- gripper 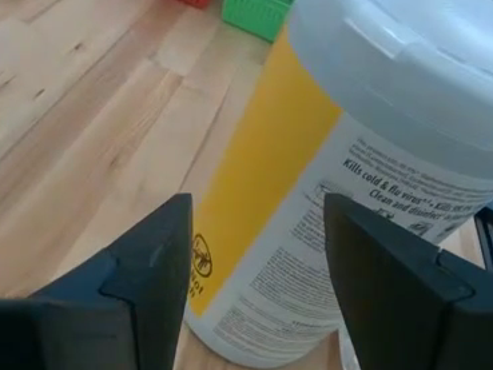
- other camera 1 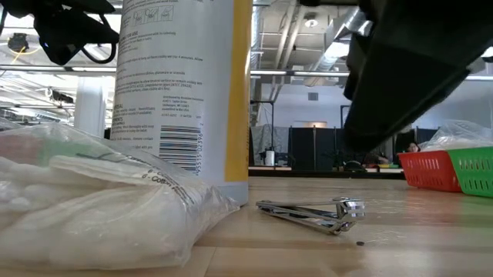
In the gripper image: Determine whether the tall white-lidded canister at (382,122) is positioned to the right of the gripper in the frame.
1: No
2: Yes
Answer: 2
